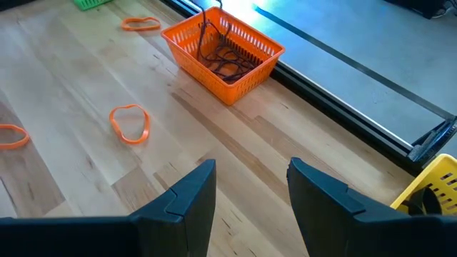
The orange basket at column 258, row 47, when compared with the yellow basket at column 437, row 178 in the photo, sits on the left.
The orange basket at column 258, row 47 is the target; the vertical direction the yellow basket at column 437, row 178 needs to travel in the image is up.
